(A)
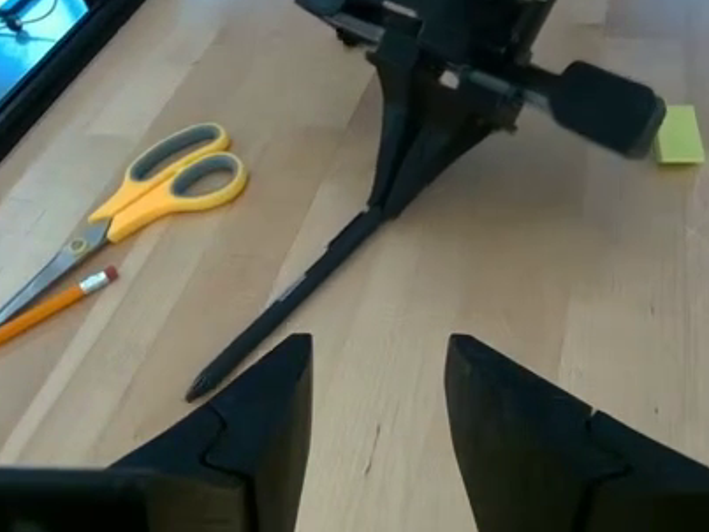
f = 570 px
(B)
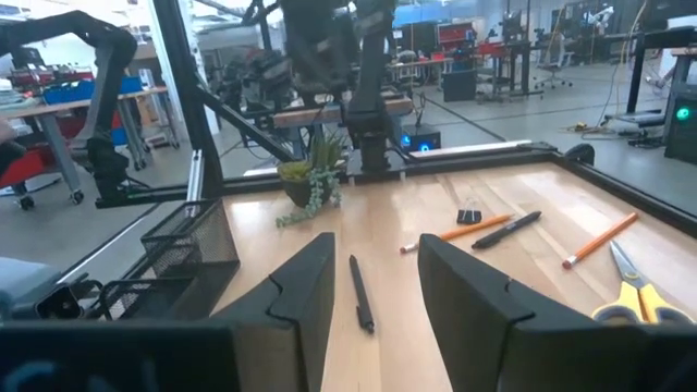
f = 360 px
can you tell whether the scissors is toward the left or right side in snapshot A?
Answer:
left
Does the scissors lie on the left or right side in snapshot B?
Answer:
right
